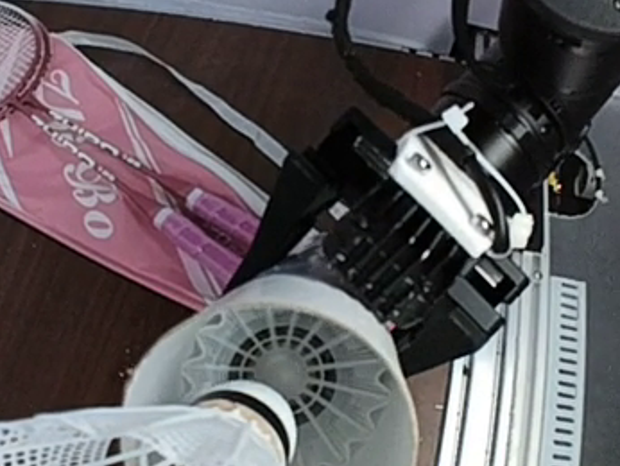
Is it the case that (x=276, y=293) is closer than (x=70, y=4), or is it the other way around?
(x=276, y=293)

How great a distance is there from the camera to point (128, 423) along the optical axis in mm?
112

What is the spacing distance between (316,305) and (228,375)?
0.098ft

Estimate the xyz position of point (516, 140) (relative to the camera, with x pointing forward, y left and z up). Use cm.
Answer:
(22.8, -8.2, 3.6)

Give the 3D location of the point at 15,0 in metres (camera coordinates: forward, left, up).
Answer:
(0.769, 0.432, 0.340)

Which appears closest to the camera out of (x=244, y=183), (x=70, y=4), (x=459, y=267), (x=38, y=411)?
(x=459, y=267)

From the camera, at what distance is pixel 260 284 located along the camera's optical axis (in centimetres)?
13.6

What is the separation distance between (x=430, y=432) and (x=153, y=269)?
0.933 feet

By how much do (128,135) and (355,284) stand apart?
1.655 ft

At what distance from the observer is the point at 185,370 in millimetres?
133

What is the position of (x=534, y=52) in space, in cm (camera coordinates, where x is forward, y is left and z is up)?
(19.4, -7.9, 6.2)

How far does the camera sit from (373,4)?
71.8cm

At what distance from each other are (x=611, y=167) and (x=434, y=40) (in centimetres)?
28.0

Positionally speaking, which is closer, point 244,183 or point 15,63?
point 244,183

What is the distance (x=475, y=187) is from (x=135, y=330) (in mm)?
408

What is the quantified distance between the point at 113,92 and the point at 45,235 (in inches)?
7.23

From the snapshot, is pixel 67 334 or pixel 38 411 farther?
pixel 67 334

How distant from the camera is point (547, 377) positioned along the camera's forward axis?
19.93 inches

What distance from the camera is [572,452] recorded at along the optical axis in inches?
18.54

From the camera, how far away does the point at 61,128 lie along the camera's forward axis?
61.3cm

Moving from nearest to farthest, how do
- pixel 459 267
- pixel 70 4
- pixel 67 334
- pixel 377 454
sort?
pixel 377 454 → pixel 459 267 → pixel 67 334 → pixel 70 4

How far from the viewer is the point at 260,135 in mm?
626

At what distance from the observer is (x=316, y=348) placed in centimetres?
13.4
